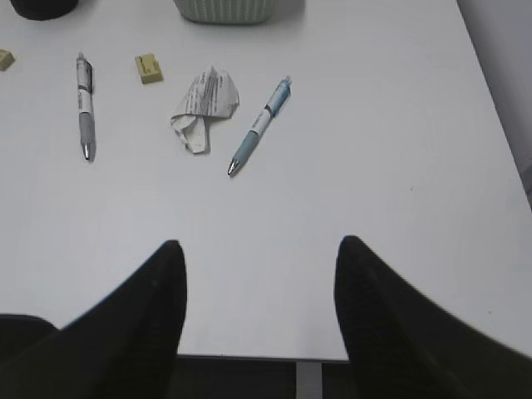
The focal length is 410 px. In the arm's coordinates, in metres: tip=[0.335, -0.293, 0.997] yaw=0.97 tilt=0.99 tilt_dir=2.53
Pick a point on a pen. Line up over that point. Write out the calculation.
Pen: at (281, 95)
Spot straight below the gripper: (251, 378)
Error right in the picture ≈ 0.029 m
Error up in the picture ≈ 0.272 m
Picture right, in the arm's axes = (cos(yaw), sin(yaw)) = (cos(0.97), sin(0.97)) = (0.565, 0.825)
Picture up, in the arm's axes = (-sin(yaw), cos(yaw)) = (-0.825, 0.565)
Move = error right × picture right + error up × picture up = 0.029 × (0.565, 0.825) + 0.272 × (-0.825, 0.565) = (-0.208, 0.178) m
Goal = tip + move = (0.335, -0.293) + (-0.208, 0.178) = (0.127, -0.115) m
Length of the move = √((-0.208)² + 0.178²) = 0.274 m
Lined up before the move (within 0.02 m)? 0.274 ≥ 0.02, so no
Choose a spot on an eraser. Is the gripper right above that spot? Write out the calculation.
Eraser: at (148, 68)
Spot straight below the gripper: (251, 378)
Error right in the picture ≈ -0.114 m
Error up in the picture ≈ 0.303 m
Picture right, in the arm's axes = (cos(yaw), sin(yaw)) = (cos(0.97), sin(0.97)) = (0.565, 0.825)
Picture up, in the arm's axes = (-sin(yaw), cos(yaw)) = (-0.825, 0.565)
Move = error right × picture right + error up × picture up = -0.114 × (0.565, 0.825) + 0.303 × (-0.825, 0.565) = (-0.314, 0.077) m
Goal = tip + move = (0.335, -0.293) + (-0.314, 0.077) = (0.021, -0.216) m
Length of the move = √((-0.314)² + 0.077²) = 0.323 m
Lined up (within 0.02 m)? 0.323 ≥ 0.02, so no
